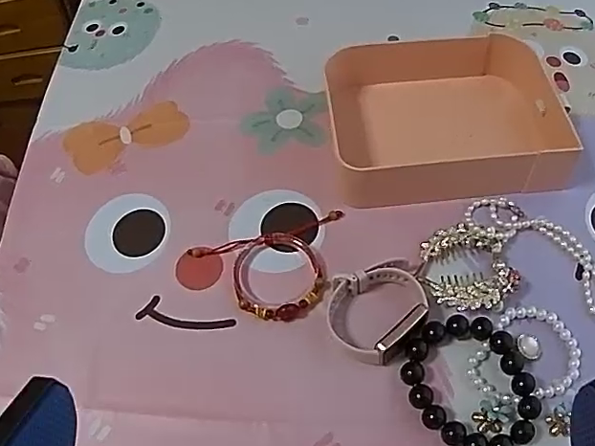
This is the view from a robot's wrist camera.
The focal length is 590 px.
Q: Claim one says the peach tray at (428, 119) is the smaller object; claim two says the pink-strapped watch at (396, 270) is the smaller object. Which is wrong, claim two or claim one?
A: claim one
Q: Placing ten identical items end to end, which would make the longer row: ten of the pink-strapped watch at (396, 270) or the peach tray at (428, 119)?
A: the peach tray
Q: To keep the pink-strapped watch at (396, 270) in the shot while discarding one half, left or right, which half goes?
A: left
